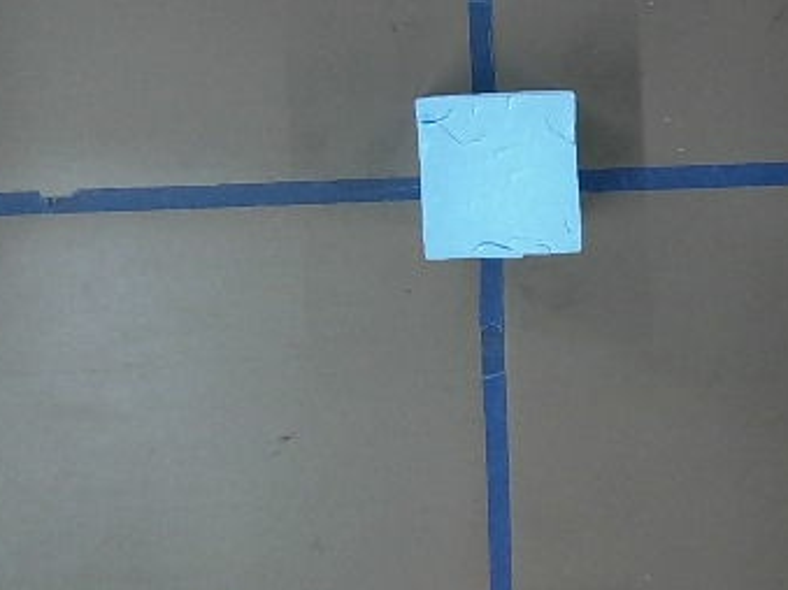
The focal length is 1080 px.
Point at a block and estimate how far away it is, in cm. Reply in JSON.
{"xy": [498, 152], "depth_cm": 39.9}
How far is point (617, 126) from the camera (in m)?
0.46
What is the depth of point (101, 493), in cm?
48.1
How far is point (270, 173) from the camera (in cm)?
45.9
